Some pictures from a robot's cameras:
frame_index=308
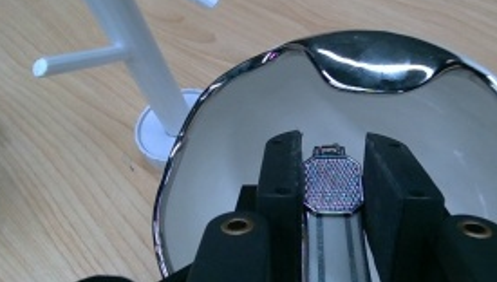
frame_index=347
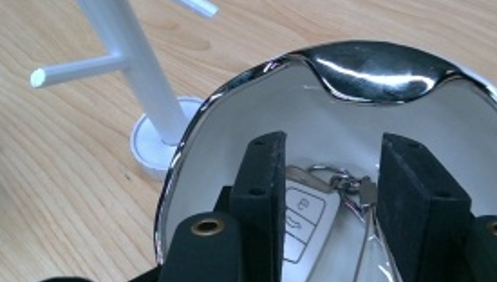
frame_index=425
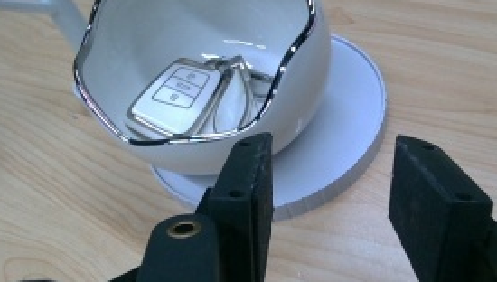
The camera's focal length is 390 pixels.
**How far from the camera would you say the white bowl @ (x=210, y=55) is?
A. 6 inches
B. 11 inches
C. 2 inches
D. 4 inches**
B

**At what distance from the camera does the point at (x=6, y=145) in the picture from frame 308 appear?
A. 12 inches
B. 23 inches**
A

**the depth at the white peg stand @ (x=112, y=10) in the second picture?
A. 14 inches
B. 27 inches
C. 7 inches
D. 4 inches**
C

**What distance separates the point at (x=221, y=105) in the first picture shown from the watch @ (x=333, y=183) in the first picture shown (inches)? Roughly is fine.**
2 inches

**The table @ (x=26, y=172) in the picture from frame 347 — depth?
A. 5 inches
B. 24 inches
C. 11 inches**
C

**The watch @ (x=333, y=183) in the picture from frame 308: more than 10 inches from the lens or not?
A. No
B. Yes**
A

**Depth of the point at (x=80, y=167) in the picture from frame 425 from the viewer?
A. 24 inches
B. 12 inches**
B

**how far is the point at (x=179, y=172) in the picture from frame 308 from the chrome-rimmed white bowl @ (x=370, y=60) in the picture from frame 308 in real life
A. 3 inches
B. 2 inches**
A

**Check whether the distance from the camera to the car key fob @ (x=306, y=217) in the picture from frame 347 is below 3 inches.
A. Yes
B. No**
B

